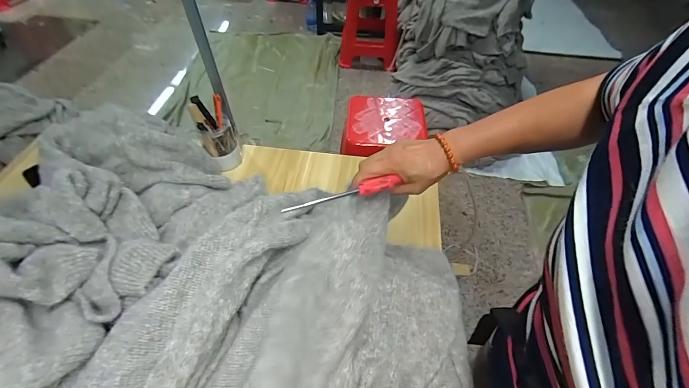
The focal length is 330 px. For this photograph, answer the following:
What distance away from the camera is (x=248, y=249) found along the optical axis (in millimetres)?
491

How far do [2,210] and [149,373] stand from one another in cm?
44.2

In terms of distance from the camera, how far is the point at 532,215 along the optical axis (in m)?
1.519

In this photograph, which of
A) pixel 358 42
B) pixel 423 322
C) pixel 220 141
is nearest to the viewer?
pixel 423 322

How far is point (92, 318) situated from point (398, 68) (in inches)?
77.32

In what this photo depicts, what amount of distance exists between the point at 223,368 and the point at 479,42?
1.853 meters

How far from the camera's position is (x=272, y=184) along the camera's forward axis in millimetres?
749

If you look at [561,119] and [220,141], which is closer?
[561,119]

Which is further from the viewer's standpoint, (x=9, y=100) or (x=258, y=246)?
(x=9, y=100)

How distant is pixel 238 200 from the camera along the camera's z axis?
0.637 meters

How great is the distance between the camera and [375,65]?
234.1 cm

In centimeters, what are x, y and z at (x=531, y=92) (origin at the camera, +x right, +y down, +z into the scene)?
(126.4, -68.3, 220.3)

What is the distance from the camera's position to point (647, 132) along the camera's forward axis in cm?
22.6

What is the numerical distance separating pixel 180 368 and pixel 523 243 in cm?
141.9

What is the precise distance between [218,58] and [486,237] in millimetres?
2191

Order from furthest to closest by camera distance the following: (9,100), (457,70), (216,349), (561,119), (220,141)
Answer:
1. (457,70)
2. (9,100)
3. (220,141)
4. (216,349)
5. (561,119)

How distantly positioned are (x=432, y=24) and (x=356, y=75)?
68.2 centimetres

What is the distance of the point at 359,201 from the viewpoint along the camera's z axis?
460mm

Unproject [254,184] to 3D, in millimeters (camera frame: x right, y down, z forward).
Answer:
(-192, -20, 690)

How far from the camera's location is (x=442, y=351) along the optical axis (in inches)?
18.82

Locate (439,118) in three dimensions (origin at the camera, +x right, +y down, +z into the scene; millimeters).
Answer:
(481, -385, 1656)

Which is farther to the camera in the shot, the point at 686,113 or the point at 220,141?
the point at 220,141

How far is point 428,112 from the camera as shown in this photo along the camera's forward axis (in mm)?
1684
